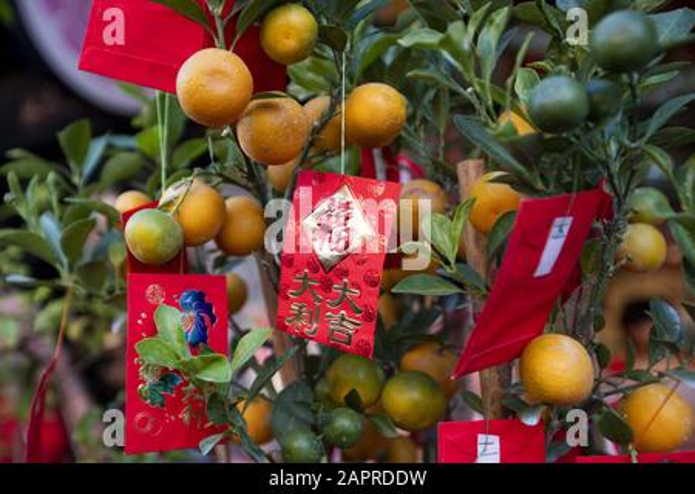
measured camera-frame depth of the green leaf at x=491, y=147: 72.2 cm
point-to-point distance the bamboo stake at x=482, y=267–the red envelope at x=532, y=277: 9.6 cm
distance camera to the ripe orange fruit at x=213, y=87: 73.4 cm
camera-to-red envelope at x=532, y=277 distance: 70.8 cm
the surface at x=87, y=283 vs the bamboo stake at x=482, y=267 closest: The bamboo stake at x=482, y=267
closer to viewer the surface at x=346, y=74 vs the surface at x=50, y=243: The surface at x=346, y=74
